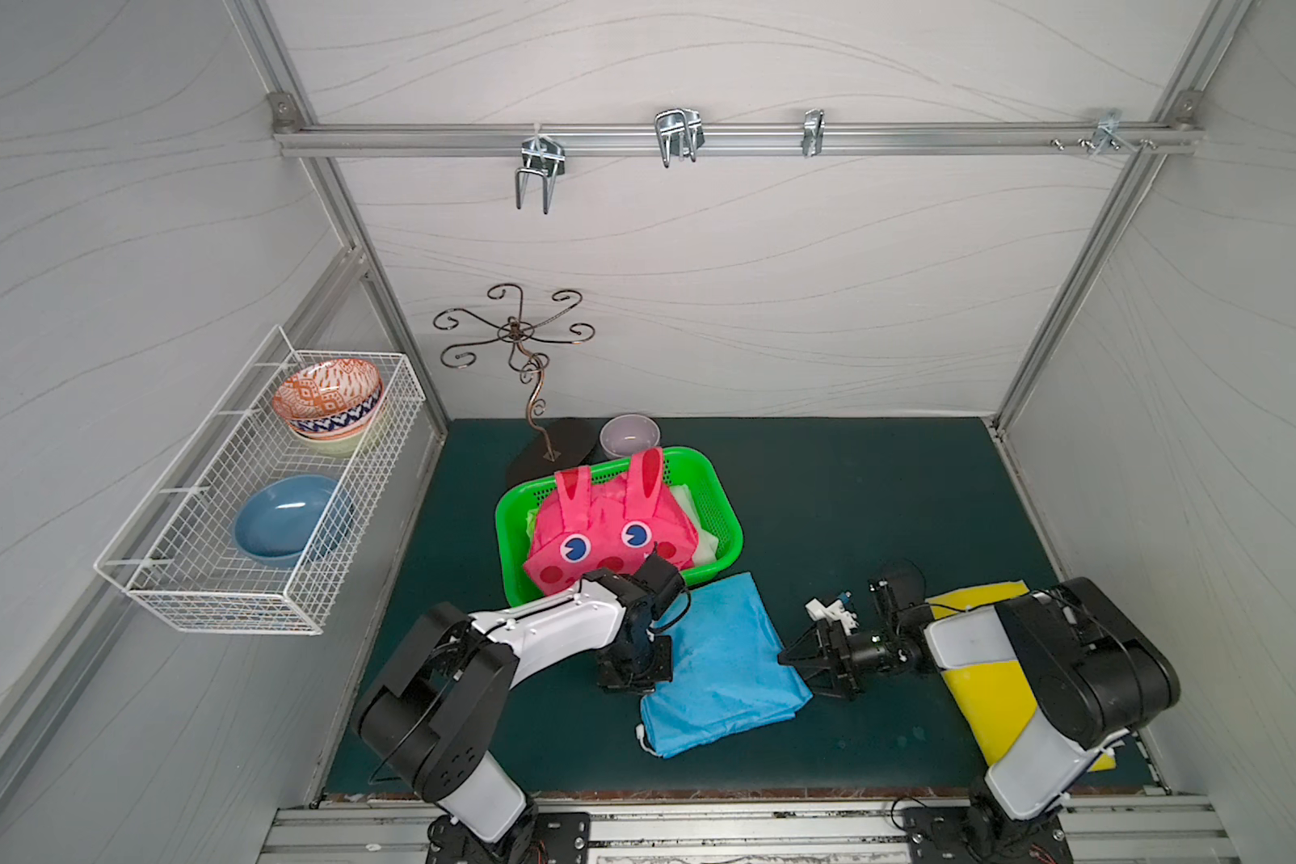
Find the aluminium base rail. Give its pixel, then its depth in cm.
(310, 847), 76.4 cm
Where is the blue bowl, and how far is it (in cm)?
(275, 520), 67.3 cm
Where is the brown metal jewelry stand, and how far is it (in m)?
(519, 335), 0.923 m
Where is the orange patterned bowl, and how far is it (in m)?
(325, 399), 0.747 m
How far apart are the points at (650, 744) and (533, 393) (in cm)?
59.5
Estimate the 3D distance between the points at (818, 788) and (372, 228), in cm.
106.8
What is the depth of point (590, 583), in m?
0.655
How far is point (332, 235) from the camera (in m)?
0.906
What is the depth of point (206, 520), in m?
0.636
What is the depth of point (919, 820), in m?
0.771
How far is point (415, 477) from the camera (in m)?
1.183
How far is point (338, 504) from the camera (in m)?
0.635
